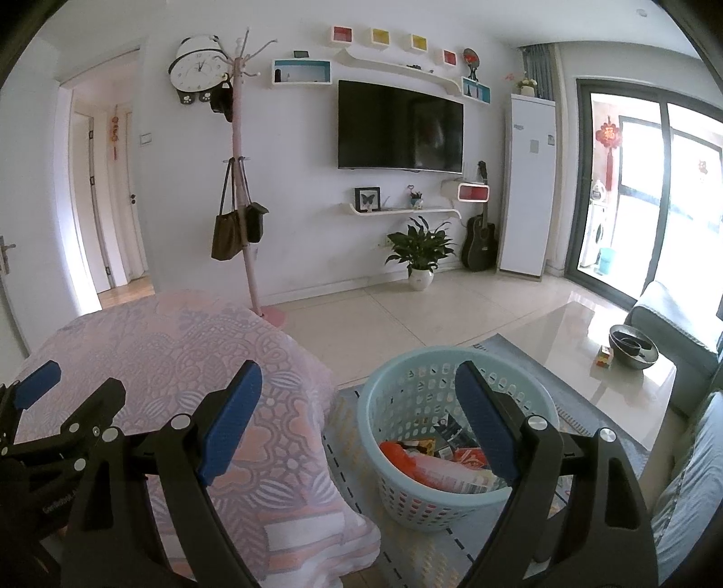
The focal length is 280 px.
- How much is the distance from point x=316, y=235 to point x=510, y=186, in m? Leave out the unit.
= 1.75
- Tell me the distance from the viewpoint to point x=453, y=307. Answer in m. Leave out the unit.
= 1.87
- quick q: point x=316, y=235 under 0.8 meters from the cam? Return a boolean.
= False
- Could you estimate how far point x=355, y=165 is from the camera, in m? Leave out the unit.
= 1.71
